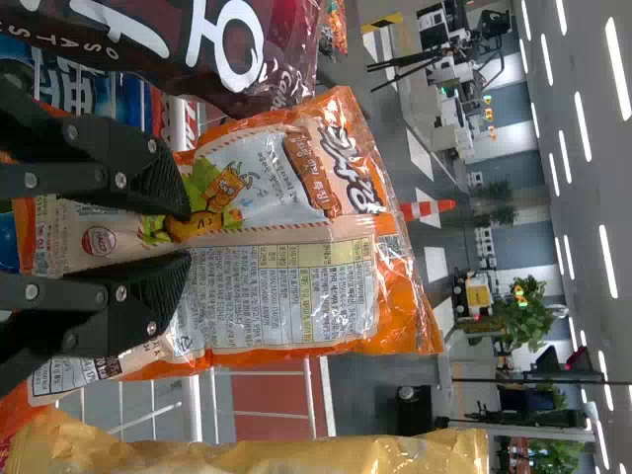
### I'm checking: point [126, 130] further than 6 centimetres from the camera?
Yes

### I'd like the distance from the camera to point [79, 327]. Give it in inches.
The distance between the lens and point [79, 327] is 4.3 inches.

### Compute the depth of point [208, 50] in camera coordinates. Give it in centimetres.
Along the camera's viewing axis, point [208, 50] is 20.1 centimetres out.

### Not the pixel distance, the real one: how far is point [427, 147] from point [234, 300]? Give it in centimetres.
The estimated distance from point [234, 300] to point [427, 147] is 578.5 centimetres.

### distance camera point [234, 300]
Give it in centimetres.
The depth of point [234, 300] is 16.0 centimetres.

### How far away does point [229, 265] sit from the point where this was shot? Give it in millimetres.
Seen from the camera, point [229, 265] lies at a depth of 161 millimetres.

